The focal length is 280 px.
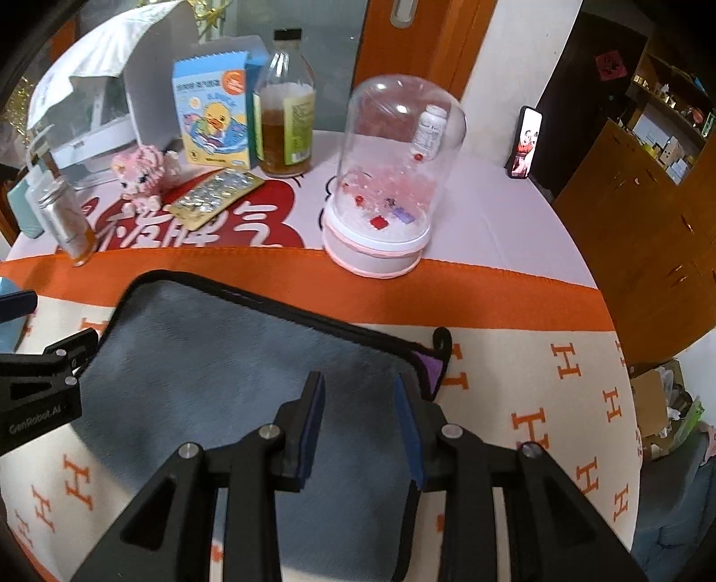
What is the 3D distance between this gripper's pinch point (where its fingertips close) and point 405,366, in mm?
82

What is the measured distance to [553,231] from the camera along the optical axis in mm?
379

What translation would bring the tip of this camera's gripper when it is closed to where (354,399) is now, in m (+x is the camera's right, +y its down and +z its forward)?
(-0.004, 0.029, 0.059)

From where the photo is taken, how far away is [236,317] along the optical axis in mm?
207

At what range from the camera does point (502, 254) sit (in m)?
0.313

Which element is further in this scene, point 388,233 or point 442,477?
point 388,233

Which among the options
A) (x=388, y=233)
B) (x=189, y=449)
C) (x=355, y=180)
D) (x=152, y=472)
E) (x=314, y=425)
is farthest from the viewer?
(x=388, y=233)

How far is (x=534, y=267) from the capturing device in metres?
0.316

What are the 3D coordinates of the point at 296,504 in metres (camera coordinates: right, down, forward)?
(-0.041, 0.130, 0.143)

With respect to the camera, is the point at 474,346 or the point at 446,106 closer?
the point at 446,106

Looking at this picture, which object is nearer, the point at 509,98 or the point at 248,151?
the point at 248,151

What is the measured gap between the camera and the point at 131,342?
17.4cm

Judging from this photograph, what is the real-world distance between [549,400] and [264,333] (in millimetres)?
281

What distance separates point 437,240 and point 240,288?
0.219 metres

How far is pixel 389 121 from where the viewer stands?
0.497 feet

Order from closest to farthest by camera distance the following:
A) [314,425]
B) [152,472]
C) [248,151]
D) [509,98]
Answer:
[314,425] → [152,472] → [248,151] → [509,98]

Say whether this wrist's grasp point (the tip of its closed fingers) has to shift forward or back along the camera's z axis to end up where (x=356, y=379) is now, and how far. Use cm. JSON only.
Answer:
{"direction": "forward", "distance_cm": 6.7}

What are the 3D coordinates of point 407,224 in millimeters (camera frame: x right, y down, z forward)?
(43, -73, 232)

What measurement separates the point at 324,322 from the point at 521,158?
20.11 inches

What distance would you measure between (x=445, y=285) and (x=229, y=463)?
0.249 metres

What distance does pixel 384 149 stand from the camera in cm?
17.2

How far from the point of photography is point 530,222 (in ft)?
1.224

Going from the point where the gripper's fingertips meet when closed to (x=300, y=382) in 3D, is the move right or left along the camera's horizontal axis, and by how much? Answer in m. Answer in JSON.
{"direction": "left", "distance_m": 0.043}

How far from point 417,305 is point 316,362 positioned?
0.109m

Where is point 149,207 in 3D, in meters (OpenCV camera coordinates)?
(-0.268, -0.129, 0.257)

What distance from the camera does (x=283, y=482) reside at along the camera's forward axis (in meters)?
0.065

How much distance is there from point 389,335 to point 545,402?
18.1cm
